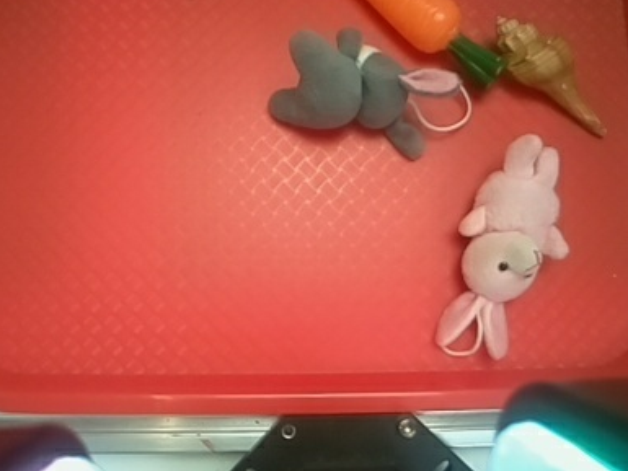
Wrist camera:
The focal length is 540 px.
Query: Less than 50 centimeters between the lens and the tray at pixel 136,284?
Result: yes
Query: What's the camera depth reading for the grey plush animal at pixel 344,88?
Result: 25.4 centimeters
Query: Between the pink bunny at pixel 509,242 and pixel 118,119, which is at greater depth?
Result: pixel 118,119
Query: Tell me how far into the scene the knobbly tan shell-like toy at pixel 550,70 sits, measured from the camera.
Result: 27.5 centimeters
